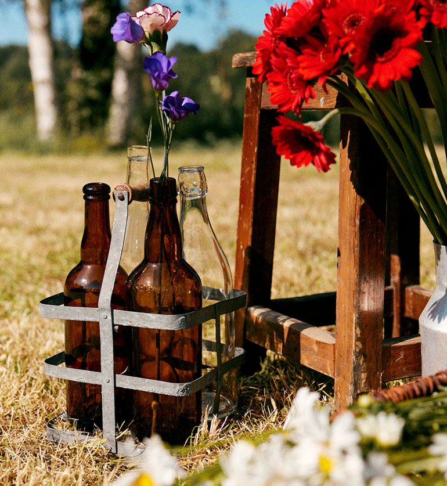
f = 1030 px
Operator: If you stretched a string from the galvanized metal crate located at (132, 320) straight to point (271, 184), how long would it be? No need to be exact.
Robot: Going straight from the galvanized metal crate located at (132, 320) to point (271, 184) covers 34 cm.
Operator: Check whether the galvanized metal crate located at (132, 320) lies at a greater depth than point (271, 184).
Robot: no
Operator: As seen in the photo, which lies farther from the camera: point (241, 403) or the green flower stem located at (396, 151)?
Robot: Of point (241, 403) and the green flower stem located at (396, 151), the more distant from the viewpoint is point (241, 403).
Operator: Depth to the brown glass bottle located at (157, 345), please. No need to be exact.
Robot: The brown glass bottle located at (157, 345) sits 110 cm from the camera.
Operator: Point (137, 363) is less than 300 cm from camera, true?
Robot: yes
